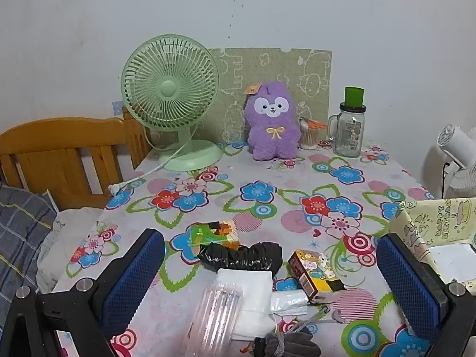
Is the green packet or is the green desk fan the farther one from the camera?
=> It's the green desk fan.
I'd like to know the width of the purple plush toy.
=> I'd say 137 mm.
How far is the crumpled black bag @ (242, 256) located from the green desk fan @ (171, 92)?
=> Roughly 350 mm.
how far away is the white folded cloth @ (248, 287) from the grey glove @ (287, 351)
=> The distance is about 96 mm.
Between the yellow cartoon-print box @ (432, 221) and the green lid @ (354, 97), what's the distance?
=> Around 404 mm.
